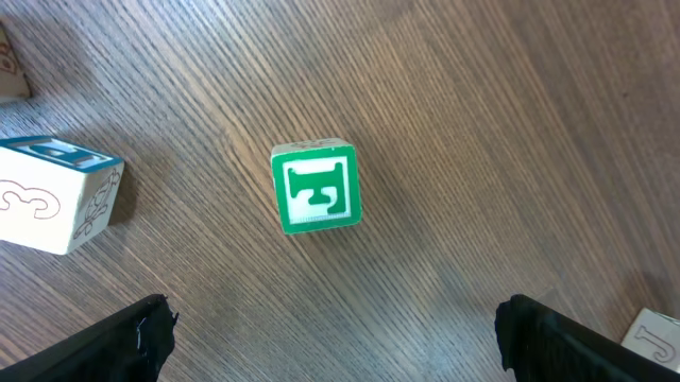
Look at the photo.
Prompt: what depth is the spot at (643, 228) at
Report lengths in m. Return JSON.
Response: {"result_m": 0.190}

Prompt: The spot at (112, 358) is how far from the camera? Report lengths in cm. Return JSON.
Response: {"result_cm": 7.2}

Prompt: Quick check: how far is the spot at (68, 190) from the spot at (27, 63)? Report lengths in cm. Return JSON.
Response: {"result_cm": 5.6}

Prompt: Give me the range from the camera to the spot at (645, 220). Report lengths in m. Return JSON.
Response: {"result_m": 0.189}

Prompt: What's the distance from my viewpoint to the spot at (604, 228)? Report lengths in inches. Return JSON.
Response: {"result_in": 7.3}

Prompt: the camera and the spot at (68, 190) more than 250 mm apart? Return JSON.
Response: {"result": false}

